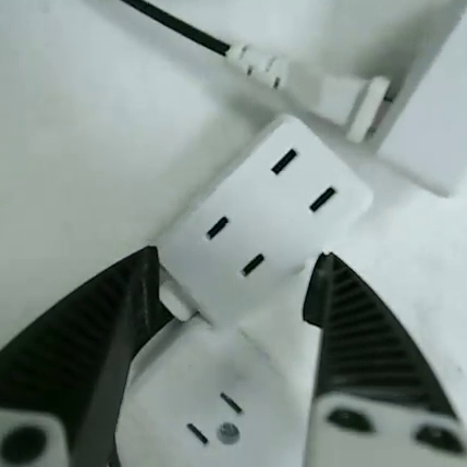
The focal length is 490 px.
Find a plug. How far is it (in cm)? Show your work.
Pixel: (273, 211)
Endpoints: (173, 311), (332, 153)
Size in the image = sqrt((332 - 173)^2 + (311 - 153)^2) = 224 px
True size: about 5.9 cm
Depth = focal length * true size / size in the image = 490 * 5.9 / 224 = 12.9 cm
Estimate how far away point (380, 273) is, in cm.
13.2
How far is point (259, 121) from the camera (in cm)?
13.4
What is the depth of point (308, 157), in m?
0.12
